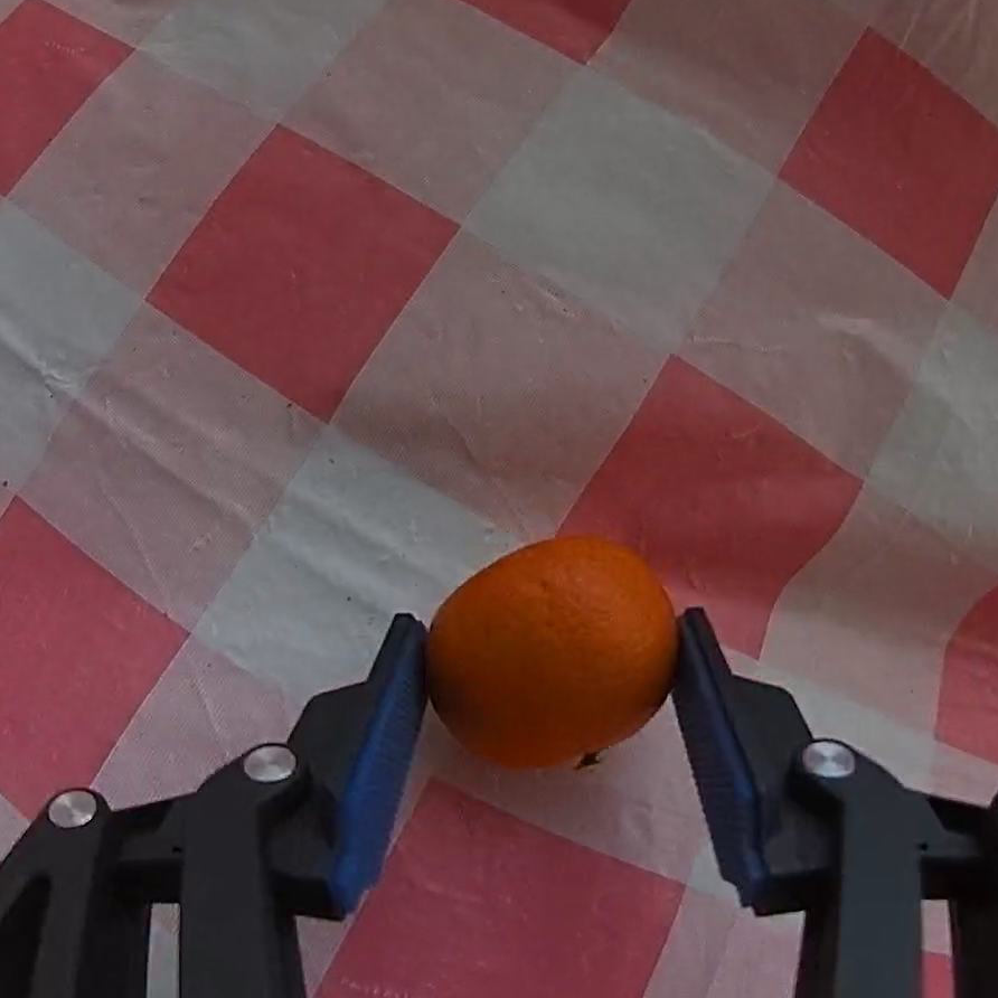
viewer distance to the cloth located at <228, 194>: 6 in
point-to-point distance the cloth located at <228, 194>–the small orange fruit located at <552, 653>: 5 in
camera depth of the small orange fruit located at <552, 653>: 4 in
